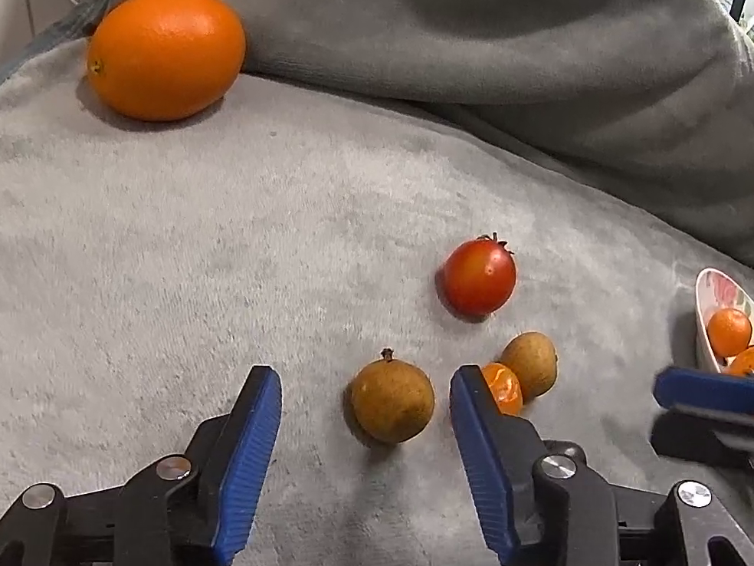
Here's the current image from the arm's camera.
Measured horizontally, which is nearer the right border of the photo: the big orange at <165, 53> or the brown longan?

the brown longan

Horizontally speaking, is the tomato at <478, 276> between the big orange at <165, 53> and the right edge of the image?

yes

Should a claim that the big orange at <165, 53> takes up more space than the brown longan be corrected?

no

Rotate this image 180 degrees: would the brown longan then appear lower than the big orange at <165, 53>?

no

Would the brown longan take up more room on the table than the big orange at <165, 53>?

no

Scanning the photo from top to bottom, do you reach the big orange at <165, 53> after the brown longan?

no

